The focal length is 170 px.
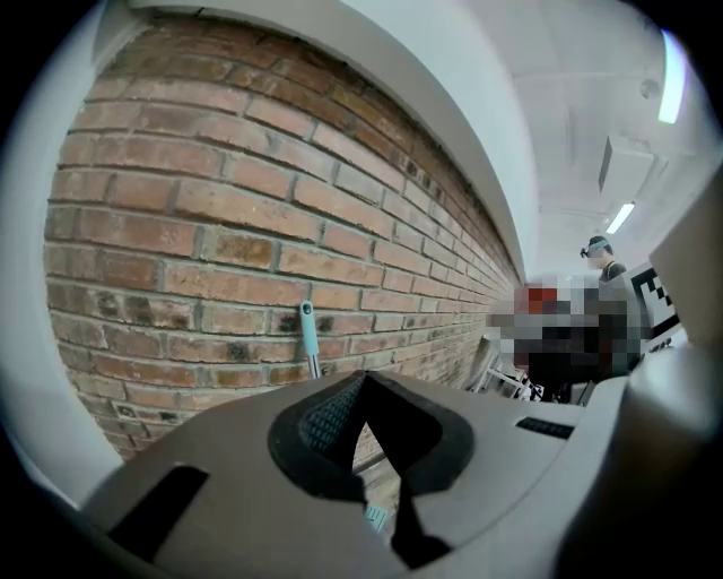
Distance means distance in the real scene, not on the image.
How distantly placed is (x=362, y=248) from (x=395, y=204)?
5.57 inches

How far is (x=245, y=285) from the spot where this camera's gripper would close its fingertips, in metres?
0.24

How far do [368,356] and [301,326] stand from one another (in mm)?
220

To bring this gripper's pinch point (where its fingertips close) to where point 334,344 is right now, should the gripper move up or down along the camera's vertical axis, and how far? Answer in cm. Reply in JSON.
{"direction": "down", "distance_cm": 7.1}

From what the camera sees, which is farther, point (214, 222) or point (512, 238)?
point (512, 238)

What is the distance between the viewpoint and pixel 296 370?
0.32 meters

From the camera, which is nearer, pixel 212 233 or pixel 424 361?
pixel 212 233

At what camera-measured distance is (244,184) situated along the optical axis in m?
0.20

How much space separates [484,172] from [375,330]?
0.58 meters

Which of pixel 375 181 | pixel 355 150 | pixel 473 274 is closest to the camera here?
pixel 355 150

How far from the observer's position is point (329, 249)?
0.31 metres

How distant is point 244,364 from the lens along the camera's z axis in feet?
0.85

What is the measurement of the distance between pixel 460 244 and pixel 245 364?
2.458ft

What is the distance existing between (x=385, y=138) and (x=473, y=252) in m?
0.63

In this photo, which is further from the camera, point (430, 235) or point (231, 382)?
point (430, 235)

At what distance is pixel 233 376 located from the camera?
24.8 cm

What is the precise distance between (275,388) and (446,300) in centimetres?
62.9

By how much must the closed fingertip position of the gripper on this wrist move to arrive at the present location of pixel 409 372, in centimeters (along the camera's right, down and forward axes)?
(16.9, 26.9, 49.3)

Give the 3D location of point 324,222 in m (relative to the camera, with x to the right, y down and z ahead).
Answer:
(-0.069, -0.118, 0.290)

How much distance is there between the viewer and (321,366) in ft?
1.18

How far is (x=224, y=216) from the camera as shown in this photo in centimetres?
19.6

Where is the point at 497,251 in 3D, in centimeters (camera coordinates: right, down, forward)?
(89.4, -24.5, 95.2)

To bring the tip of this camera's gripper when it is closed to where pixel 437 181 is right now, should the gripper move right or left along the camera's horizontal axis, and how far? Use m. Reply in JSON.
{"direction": "right", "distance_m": 0.217}

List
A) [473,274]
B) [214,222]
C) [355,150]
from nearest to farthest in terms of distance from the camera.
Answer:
1. [214,222]
2. [355,150]
3. [473,274]

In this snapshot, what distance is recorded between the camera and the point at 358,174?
0.991 ft

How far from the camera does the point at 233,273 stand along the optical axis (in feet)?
0.73

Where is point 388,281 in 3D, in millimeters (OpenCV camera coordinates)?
(61, -18, 415)
